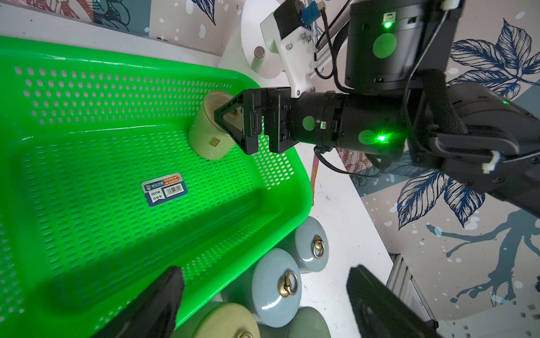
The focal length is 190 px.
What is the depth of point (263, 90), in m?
0.189
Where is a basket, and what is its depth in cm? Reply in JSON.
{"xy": [98, 110], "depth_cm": 23.5}
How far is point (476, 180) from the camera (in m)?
0.131
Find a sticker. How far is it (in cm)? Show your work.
Position in the image: (164, 188)
Edges: (160, 177), (168, 200)
Size in pixels = √((168 − 160)² + (200 − 177)²) = 24 px
True size ≈ 3.5 cm
Distance = focal length × true size / size in pixels = 190 × 3.5 / 24 = 27.7 cm
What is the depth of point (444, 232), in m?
0.581
